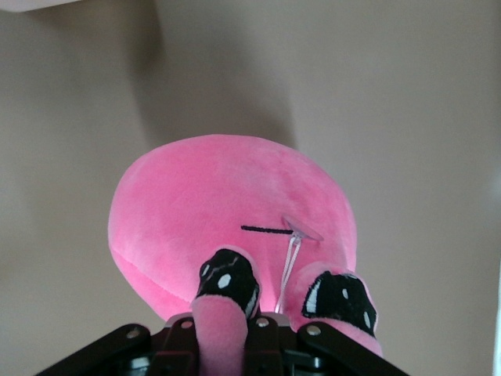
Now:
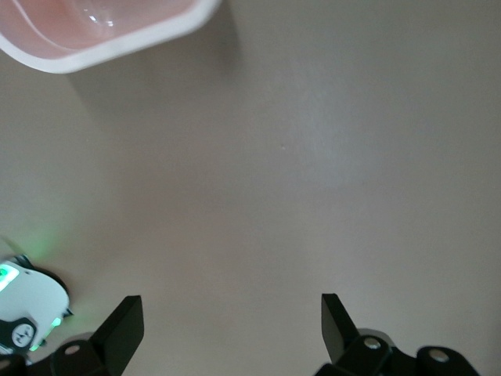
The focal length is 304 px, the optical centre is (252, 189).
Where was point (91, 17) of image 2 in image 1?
out of view
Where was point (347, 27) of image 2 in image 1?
[278, 37]
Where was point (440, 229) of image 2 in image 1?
[386, 276]
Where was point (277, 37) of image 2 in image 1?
[204, 38]
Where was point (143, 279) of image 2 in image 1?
[31, 314]
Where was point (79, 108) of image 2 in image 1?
out of view
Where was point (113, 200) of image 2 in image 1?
[4, 205]
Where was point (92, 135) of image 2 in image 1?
out of view
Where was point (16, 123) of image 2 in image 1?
out of view
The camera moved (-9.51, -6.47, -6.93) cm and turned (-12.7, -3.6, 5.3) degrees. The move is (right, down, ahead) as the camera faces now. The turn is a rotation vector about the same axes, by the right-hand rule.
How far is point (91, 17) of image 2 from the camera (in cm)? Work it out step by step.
Same point in image 1: out of view, so can't triangulate
Depth by eye ~ 40.1 cm
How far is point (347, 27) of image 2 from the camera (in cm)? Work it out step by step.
Same point in image 1: (278, 37)
Lens distortion: small
Corrected for the turn = (278, 37) rotated by (12.7, 3.6, -5.3) degrees = (283, -64)
Parallax in y = -64 - 27 = -91 px
Pixels from centre = -64 - 189 = -253 px
Depth = (focal length * move down - pixels from centre * move ahead) / parallax = (304 * (-6.47) - (-253) * (-6.93)) / (-91) = (-1966.88 - 1753.29) / (-91) = -3720.17 / (-91) = 40.9 cm
